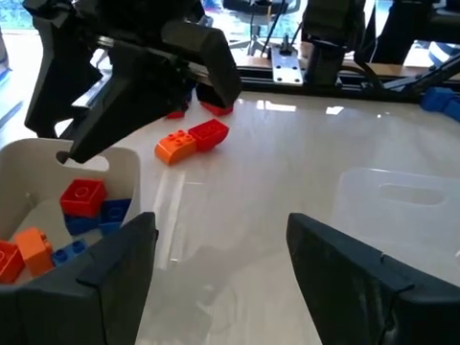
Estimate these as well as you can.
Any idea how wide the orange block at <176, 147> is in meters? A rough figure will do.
0.04 m
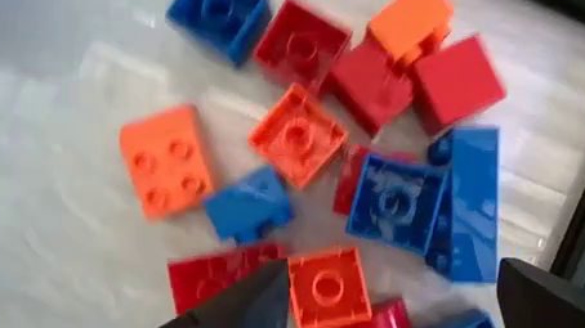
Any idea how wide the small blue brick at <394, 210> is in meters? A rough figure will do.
0.03 m
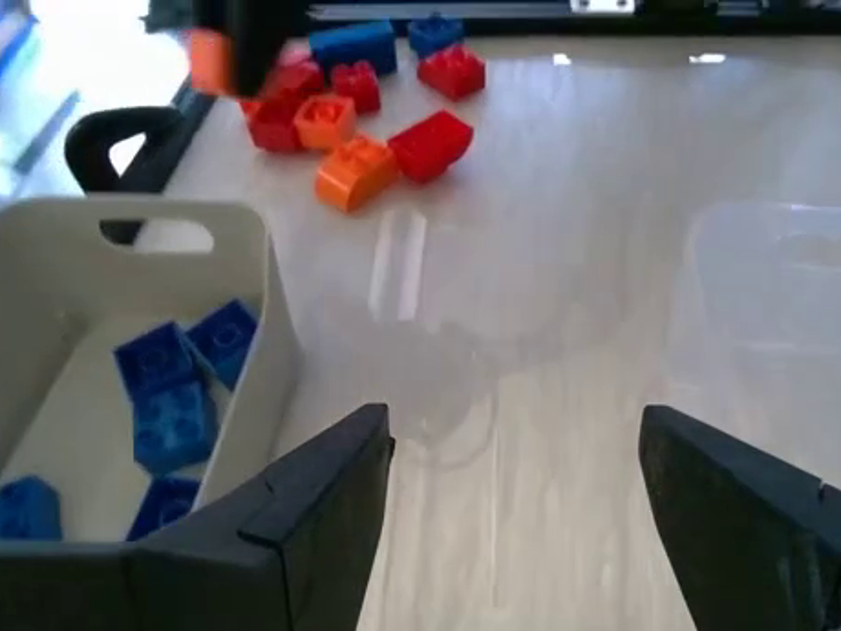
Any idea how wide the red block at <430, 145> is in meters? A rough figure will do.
0.04 m
